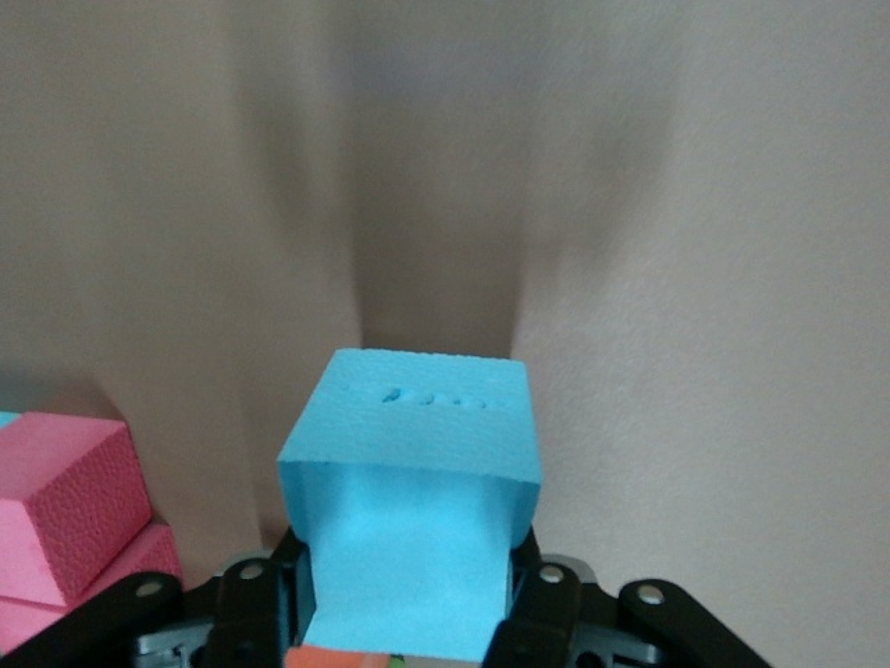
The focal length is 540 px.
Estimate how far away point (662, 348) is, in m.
0.199
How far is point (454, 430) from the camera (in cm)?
13.0
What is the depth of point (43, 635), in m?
0.094
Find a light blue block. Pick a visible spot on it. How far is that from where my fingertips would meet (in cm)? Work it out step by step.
Where the fingertips would meet: pixel (415, 543), depth ≈ 16.4 cm
Light blue block: pixel (409, 466), depth ≈ 11.7 cm
Ahead = object depth - fingertip depth = 11.7 - 16.4 = -4.7 cm
Right of the fingertips ≈ 0.2 cm
Down from the fingertips ≈ -3.5 cm
Distance = √(ahead² + right² + down²) = √((-4.7)² + 0.2² + (-3.5)²) = 5.9 cm
